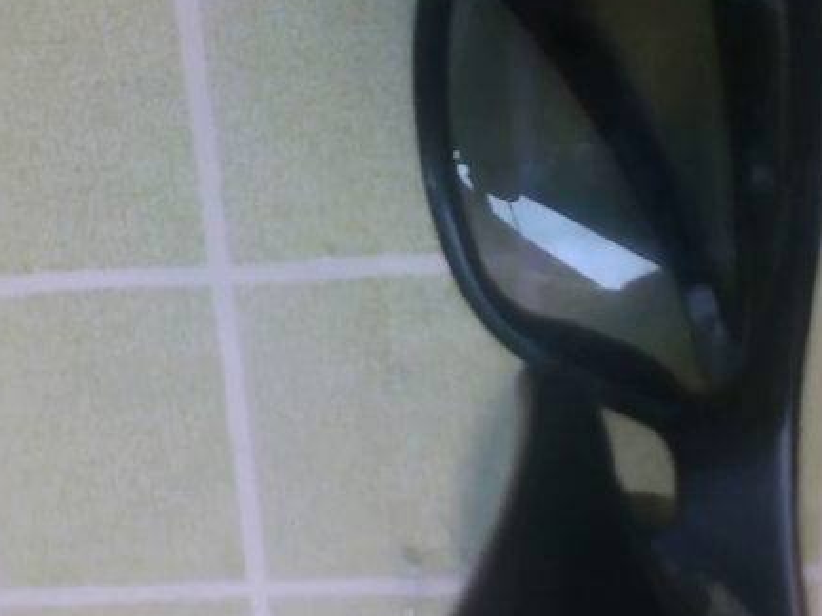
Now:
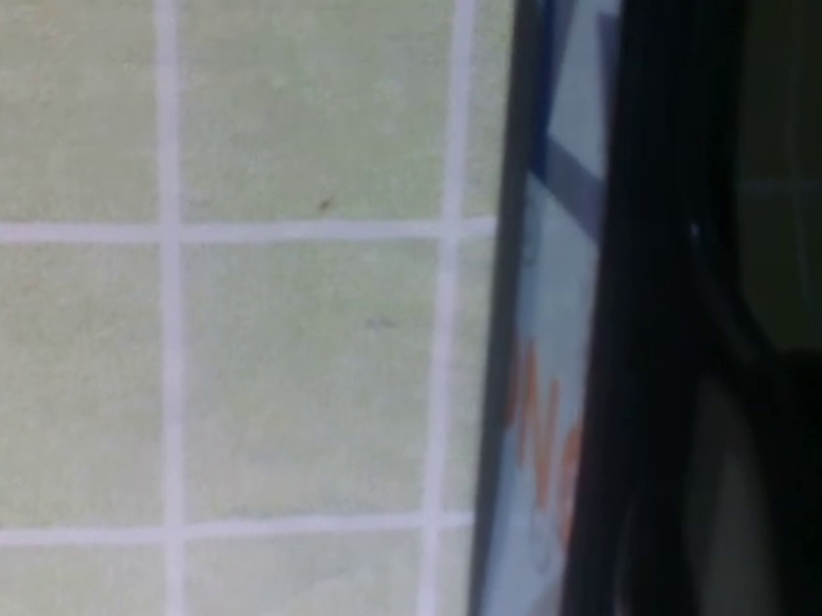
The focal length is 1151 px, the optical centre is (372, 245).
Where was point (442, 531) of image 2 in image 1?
out of view
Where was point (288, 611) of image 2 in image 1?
out of view
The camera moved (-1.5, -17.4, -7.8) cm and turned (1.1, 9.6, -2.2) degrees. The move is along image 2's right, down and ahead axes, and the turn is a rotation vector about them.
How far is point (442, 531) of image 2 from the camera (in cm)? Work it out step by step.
Same point in image 1: out of view, so can't triangulate
Estimated depth ≈ 18.1 cm
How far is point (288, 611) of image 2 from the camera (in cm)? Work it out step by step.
Same point in image 1: out of view, so can't triangulate
Estimated depth ≈ 18.3 cm
